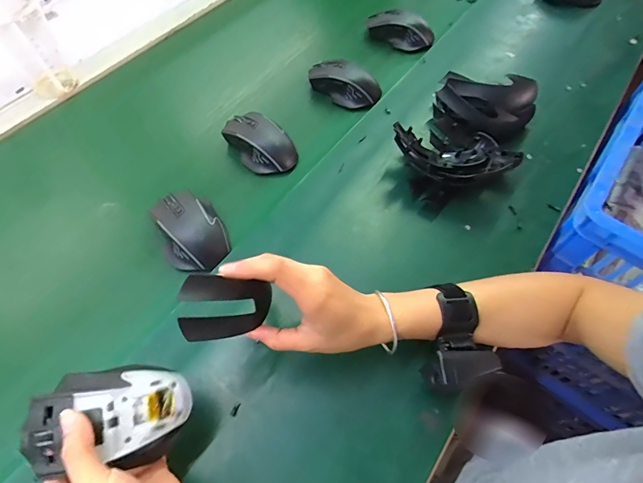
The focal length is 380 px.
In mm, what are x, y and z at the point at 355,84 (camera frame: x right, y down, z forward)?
(51, -233, 569)

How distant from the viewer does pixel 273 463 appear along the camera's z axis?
1.146 feet

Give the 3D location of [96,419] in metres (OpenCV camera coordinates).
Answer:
(-0.164, 0.129, 0.278)

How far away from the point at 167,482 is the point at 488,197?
457mm

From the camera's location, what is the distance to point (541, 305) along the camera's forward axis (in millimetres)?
366

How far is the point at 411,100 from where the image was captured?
589 millimetres

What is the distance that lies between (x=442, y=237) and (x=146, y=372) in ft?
1.156

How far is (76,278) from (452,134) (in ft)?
2.620

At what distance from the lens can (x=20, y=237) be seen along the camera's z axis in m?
0.744

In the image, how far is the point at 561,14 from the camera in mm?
724

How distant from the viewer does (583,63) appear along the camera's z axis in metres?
0.715

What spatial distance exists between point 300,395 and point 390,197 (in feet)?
0.914

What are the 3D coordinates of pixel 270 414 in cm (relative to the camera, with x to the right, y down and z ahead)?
(-4.9, 16.5, 36.4)

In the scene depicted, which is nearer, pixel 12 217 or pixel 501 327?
pixel 501 327

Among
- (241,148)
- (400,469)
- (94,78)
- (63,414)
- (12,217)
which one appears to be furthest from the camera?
(12,217)

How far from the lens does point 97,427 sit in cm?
27.6

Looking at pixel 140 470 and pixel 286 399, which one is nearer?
pixel 140 470

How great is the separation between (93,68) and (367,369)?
646 millimetres

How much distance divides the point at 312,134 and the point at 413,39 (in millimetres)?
256

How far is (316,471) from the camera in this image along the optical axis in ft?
1.143

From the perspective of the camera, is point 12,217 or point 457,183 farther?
point 12,217

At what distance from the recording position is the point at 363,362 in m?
0.393

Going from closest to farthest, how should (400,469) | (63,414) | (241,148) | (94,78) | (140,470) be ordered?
(63,414) → (140,470) → (400,469) → (241,148) → (94,78)
